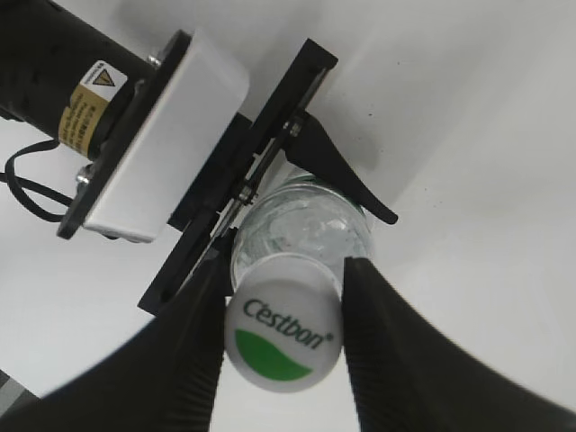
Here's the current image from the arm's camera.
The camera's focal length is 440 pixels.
How far left or right should I steer the arm to line up with the white cap located at <283, 340>?

left: 0.1cm

